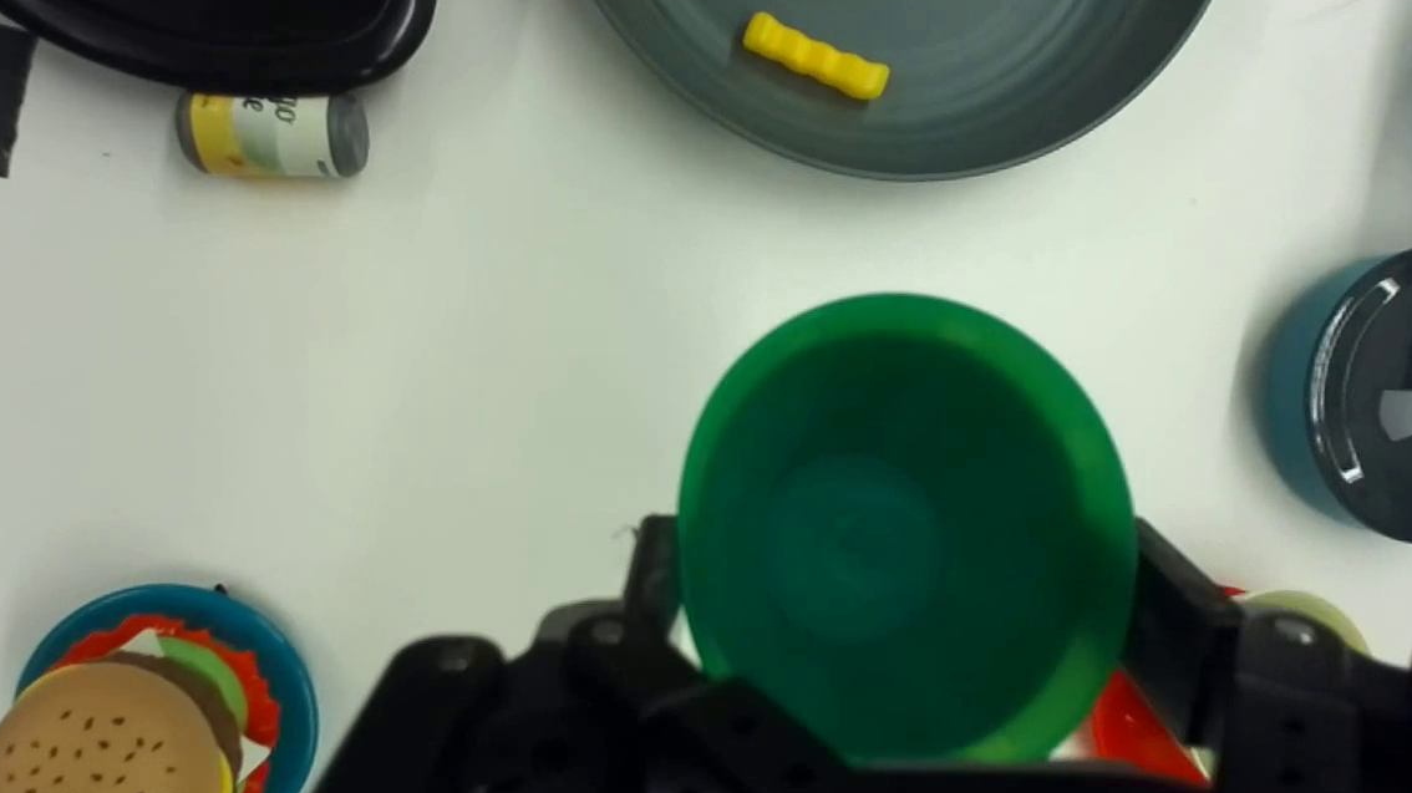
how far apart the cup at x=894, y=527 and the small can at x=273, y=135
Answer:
Close to 9.3 inches.
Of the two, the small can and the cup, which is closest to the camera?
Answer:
The cup is in front.
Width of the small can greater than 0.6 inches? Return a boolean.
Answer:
true
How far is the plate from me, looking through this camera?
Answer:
13.3 inches or so.
